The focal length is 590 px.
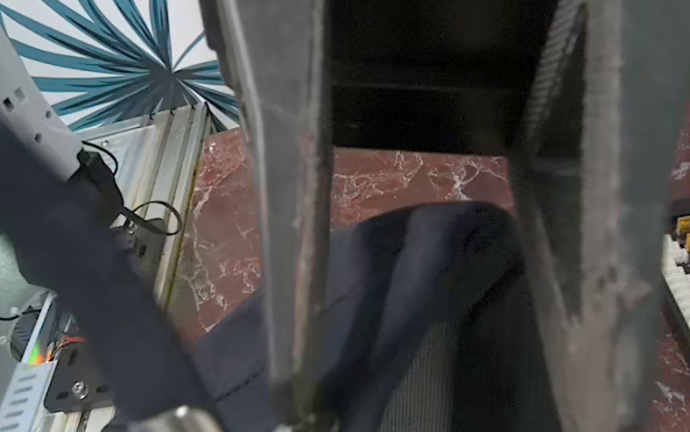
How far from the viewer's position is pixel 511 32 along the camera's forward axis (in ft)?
0.40

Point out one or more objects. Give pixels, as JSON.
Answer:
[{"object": "loose navy strap", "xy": [45, 218]}]

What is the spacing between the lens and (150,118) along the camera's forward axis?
30.23 inches

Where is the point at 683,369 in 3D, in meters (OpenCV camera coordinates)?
(0.207, 0.088, 0.377)

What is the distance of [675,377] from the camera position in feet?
1.23

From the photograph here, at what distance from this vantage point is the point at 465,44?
0.12m

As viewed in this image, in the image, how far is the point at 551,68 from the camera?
0.12 m

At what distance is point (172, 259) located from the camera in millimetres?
560

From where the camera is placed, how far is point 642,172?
75 mm

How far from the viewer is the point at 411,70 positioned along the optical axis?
129 millimetres
